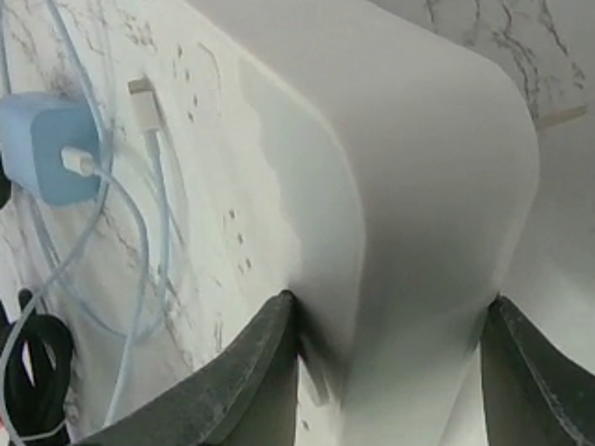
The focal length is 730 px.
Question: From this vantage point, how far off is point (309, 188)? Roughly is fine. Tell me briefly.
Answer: Somewhere near 116 millimeters.

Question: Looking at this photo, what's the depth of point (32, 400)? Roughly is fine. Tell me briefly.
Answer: Looks like 425 millimeters.

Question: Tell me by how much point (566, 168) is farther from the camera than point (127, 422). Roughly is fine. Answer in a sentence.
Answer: The gap is 57 millimeters.

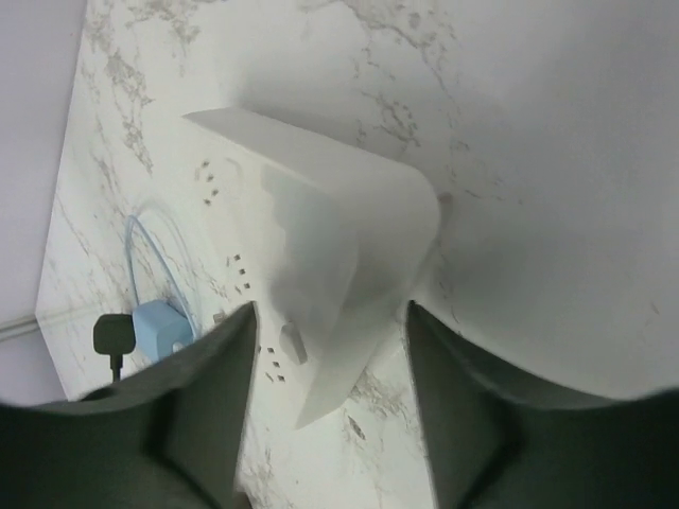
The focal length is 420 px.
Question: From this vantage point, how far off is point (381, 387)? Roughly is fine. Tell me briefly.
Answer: Somewhere near 185 millimeters.

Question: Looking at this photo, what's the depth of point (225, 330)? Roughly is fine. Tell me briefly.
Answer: Looks like 116 millimeters.

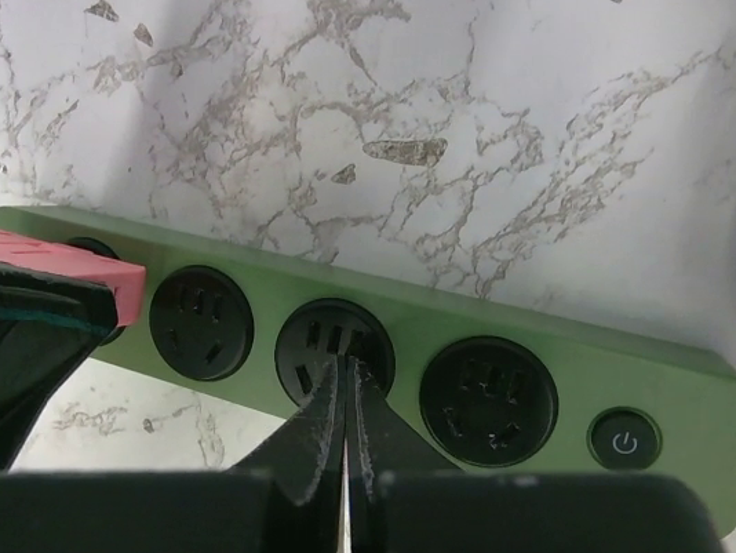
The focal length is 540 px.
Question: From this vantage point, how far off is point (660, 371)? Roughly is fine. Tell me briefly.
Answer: Somewhere near 134 millimeters.

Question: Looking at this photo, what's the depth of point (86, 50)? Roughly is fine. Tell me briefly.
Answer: Looks like 202 millimeters.

